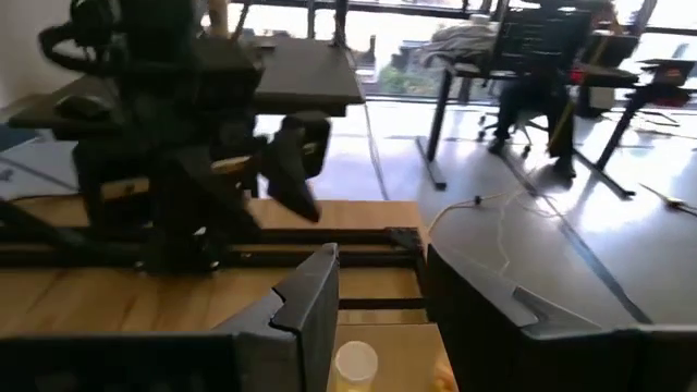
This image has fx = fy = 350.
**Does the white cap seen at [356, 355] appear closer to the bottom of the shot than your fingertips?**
yes

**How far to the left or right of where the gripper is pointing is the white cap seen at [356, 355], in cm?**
1.0 cm to the left

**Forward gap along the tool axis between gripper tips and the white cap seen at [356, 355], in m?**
approximately 0.078 m

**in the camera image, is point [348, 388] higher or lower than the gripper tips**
lower

